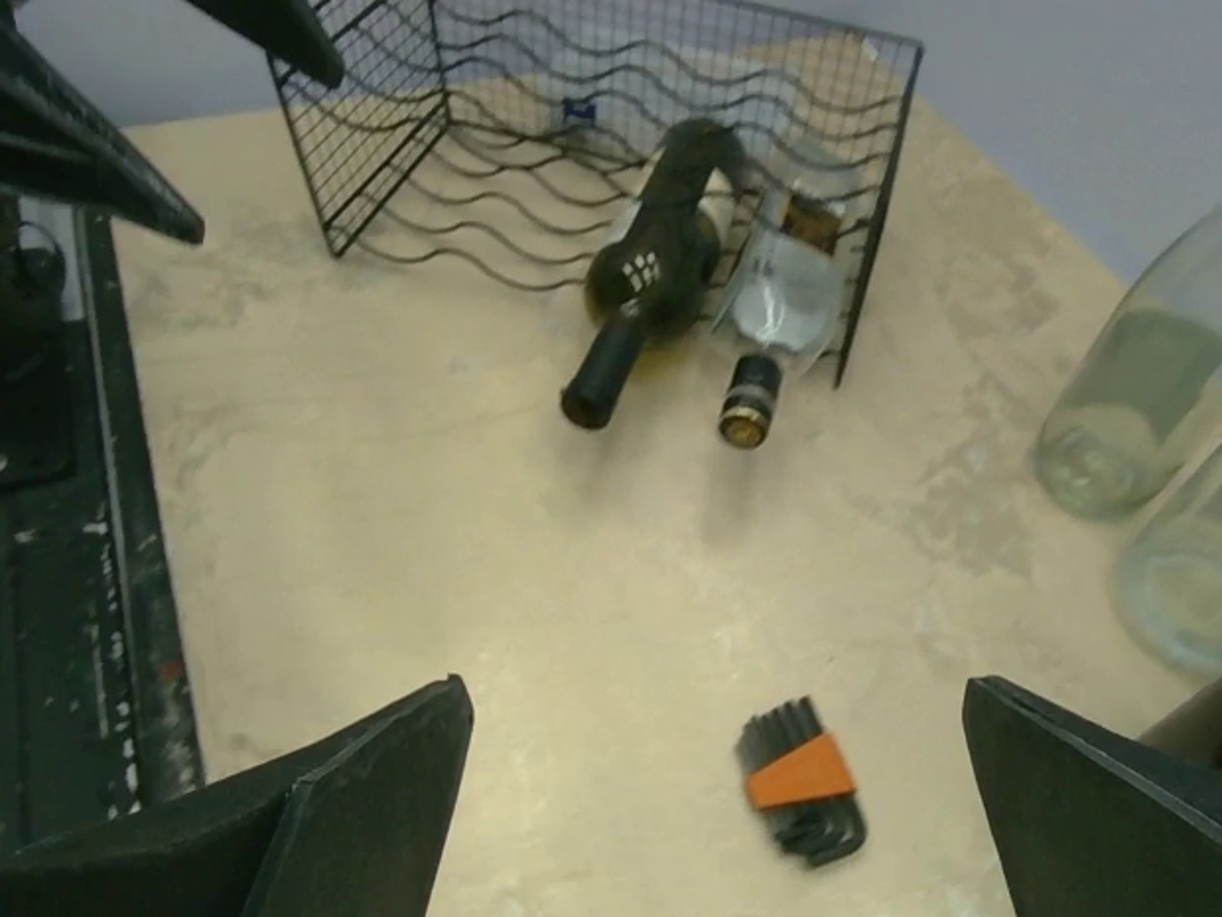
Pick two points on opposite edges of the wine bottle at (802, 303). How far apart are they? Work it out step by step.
True size ≈ 7.9 cm
Opposite edges: (734, 277), (841, 318)
Apparent size = √((841 − 734)² + (318 − 277)²) = 115 px
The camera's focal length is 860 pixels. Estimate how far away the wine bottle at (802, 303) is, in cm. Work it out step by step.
Distance from the camera = focal length × true size / apparent size = 860 × 7.9 / 115 = 59.1 cm
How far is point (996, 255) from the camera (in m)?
0.763
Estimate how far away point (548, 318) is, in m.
0.619
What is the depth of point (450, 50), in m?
0.755
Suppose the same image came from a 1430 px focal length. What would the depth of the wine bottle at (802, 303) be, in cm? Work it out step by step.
Distance from the camera = focal length × true size / apparent size = 1430 × 7.9 / 115 = 98.2 cm
